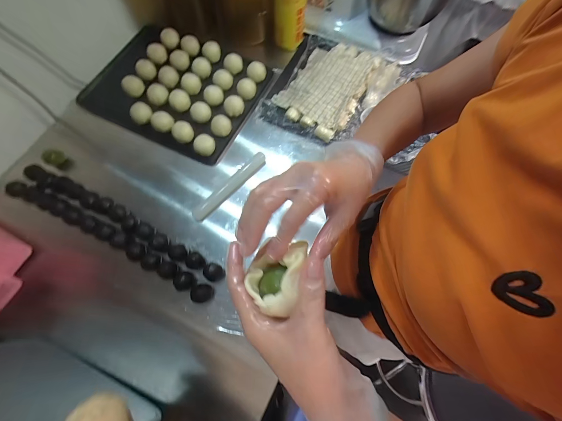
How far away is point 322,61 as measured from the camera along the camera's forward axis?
707 millimetres

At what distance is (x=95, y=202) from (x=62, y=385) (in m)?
0.357

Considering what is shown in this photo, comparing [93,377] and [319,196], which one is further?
[93,377]

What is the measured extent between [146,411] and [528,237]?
55.7 cm

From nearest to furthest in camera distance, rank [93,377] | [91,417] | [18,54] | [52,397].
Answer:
[91,417]
[52,397]
[93,377]
[18,54]

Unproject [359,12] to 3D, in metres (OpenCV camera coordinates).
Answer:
(0.234, -0.591, 0.728)

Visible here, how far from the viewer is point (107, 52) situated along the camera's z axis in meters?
0.767

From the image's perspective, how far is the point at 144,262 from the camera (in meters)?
0.508

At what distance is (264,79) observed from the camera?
736 millimetres

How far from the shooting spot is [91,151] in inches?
34.42

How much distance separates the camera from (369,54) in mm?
717

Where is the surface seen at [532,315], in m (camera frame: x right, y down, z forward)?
(0.147, 0.062, 0.144)

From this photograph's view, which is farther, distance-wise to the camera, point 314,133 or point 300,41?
point 300,41

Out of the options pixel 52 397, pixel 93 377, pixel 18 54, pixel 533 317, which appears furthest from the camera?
pixel 18 54

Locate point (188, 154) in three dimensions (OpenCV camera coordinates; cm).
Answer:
(-23.6, -14.3, 62.6)

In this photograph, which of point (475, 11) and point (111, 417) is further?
point (475, 11)

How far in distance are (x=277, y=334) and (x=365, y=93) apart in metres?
0.669

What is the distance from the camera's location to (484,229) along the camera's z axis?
0.179 metres

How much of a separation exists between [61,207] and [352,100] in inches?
29.68

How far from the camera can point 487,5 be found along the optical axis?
4.218 feet

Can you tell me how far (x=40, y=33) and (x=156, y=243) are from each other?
608 mm

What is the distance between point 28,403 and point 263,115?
684 millimetres

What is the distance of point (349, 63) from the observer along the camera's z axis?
0.691 metres
